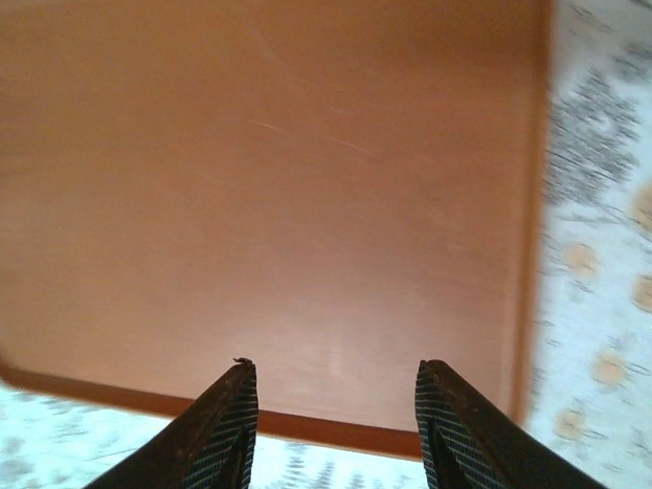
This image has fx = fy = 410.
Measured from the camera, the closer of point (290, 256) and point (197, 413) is point (197, 413).
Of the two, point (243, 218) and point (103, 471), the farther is point (103, 471).
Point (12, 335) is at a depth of 30.7cm.
